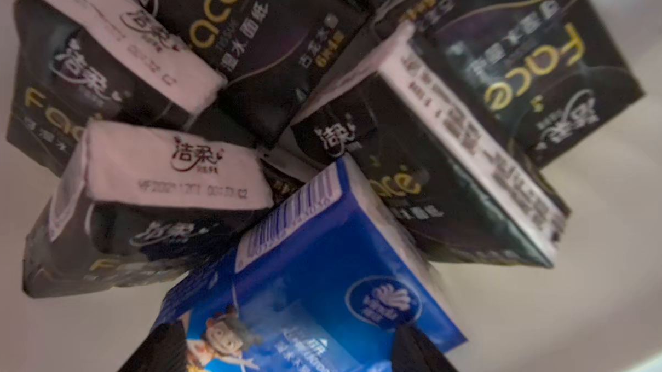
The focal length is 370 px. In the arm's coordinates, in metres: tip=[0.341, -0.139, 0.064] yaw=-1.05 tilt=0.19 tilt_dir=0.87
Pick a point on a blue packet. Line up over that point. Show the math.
Blue packet: pixel (291, 314)
Going straight down, the gripper lands at: (290, 347)
Offset right in the image ≈ 0.001 m
Offset up in the image ≈ 0.011 m
Image right, in the arm's axes = (cos(yaw), sin(yaw)) = (cos(-1.05), sin(-1.05)) = (0.498, -0.867)
Image up, in the arm's axes = (-sin(yaw), cos(yaw)) = (0.867, 0.498)
Move = offset right × image right + offset up × image up = 0.001 × (0.498, -0.867) + 0.011 × (0.867, 0.498) = (0.010, 0.005) m
New position = tip + move = (0.341, -0.139) + (0.010, 0.005) = (0.351, -0.134) m
Distance to move = √(0.010² + 0.005²) = 0.011 m
Lined up before moving (within 0.02 m)? 0.011 < 0.02, so yes
